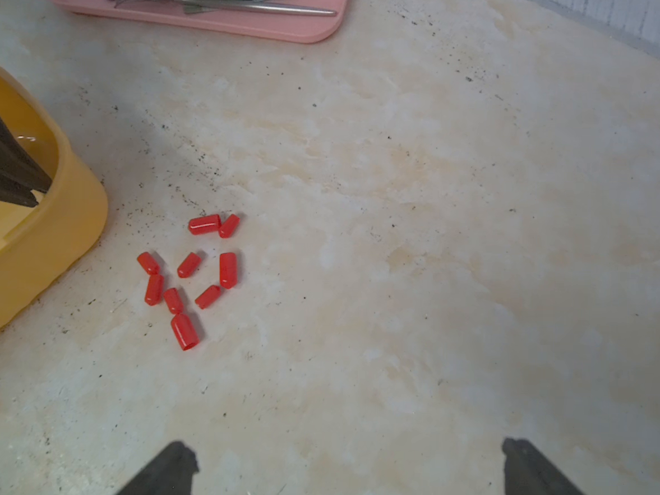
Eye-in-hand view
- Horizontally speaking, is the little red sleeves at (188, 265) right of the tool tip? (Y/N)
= N.
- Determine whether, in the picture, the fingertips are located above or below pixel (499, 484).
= Above.
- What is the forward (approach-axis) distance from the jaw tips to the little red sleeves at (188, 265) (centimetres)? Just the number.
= 17.0
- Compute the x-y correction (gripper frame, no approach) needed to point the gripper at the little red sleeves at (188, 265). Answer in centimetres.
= 12.0 left, 5.6 down
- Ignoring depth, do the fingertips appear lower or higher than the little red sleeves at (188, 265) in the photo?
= Lower.
